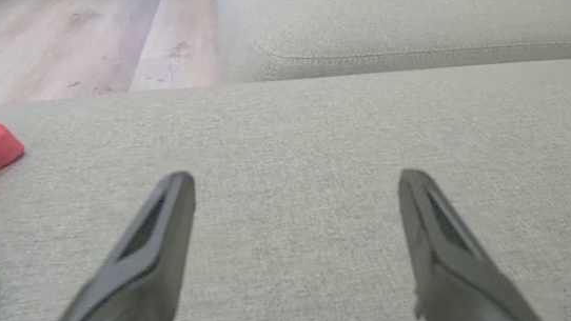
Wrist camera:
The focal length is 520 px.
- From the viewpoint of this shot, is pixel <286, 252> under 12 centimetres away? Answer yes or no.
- no
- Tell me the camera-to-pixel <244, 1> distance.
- 78.8 centimetres
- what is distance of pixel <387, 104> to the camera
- 36.0 centimetres
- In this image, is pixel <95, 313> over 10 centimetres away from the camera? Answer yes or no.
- no
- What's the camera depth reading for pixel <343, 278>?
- 21.7 centimetres
